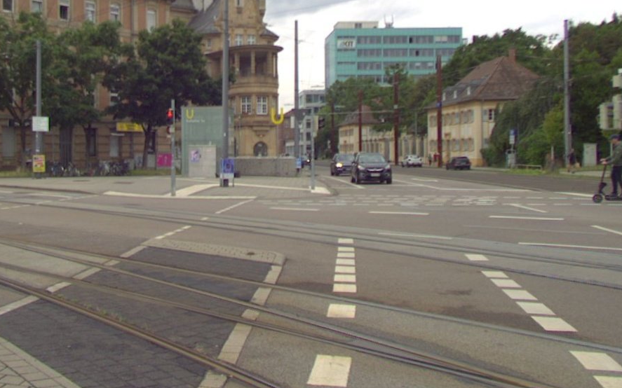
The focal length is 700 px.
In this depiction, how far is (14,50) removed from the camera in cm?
4155

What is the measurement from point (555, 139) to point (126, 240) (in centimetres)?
5033

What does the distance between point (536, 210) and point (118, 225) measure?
9844mm

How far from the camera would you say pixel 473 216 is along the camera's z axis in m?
16.7

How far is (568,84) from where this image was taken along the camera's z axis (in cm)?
6569

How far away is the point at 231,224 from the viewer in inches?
581

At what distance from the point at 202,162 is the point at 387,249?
97.5ft

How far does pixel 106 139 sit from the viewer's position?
189 ft

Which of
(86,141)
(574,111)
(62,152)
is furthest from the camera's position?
(574,111)

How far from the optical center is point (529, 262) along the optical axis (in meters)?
10.0

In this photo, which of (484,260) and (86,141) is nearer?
(484,260)

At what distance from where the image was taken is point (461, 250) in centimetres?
1121

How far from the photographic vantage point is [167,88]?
50.4 meters

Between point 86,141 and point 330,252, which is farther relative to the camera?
point 86,141

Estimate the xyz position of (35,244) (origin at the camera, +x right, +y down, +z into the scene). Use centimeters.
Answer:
(-449, 83, 1097)

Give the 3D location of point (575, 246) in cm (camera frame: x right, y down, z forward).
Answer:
(400, 75, 1193)

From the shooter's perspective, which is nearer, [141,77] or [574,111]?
[141,77]

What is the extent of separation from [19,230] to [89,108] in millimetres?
35719

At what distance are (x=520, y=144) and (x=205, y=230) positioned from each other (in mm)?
62685

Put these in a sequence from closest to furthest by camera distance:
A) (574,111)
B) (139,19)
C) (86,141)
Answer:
(86,141) < (139,19) < (574,111)

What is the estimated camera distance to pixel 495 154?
254 ft

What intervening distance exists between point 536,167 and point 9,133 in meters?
46.4

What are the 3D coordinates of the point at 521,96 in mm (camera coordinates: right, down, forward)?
(21213, -9996, 77140)
